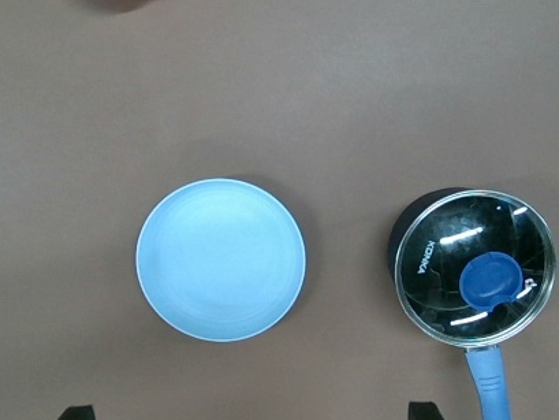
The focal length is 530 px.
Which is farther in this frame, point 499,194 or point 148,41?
point 148,41

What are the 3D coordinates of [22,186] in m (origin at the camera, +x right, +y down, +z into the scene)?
(-0.311, -0.028, 0.643)

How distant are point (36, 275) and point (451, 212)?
0.498m

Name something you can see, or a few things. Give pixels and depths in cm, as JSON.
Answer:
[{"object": "blue plate", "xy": [223, 257], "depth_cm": 64.7}]

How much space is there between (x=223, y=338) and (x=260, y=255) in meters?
0.111

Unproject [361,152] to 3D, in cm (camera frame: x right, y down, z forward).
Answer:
(9.8, -6.8, 62.9)

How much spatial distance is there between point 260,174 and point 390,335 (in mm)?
257

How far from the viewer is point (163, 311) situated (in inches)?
25.13

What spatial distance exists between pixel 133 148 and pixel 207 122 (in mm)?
94

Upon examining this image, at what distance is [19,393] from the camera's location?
679 mm

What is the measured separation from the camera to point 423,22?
1.968 ft

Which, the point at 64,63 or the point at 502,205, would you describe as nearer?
the point at 502,205

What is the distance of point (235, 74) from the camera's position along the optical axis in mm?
619

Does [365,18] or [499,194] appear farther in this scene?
[365,18]

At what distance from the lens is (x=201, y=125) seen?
63.1 centimetres

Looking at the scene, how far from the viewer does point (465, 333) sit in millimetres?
540

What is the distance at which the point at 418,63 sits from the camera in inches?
23.90

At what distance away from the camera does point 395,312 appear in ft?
2.141
